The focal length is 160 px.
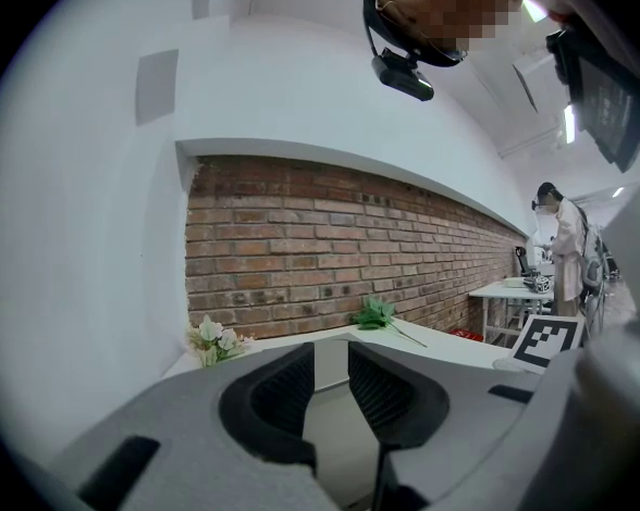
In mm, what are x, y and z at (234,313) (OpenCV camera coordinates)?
(-294, 196, 509)

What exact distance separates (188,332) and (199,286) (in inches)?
6.60

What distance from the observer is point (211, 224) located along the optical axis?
20.60 inches

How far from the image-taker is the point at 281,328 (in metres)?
0.549

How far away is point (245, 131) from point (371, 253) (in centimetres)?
67.5

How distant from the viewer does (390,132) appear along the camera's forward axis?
643 millimetres

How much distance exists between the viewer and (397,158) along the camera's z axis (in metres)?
0.636

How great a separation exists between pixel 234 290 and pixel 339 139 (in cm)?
66.3

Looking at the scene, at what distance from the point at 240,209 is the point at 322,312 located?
49.3 centimetres

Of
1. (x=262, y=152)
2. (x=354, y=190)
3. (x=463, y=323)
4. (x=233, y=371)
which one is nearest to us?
(x=233, y=371)

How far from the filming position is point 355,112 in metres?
0.589

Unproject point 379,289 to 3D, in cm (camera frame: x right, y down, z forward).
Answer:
(26.6, 15.4, 69.6)

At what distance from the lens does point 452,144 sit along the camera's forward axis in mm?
869

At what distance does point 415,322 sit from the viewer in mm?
745

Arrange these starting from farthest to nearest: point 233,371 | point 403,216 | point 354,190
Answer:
point 403,216, point 354,190, point 233,371

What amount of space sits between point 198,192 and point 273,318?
537 mm

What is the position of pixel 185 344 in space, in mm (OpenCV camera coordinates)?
(-415, 265, 385)

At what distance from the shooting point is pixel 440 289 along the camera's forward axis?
0.836 m

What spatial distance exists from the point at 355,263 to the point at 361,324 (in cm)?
24.9

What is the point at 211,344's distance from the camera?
0.358 meters

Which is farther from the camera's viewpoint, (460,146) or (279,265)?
(460,146)

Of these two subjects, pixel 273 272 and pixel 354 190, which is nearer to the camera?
pixel 273 272

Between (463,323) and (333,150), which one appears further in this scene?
(463,323)
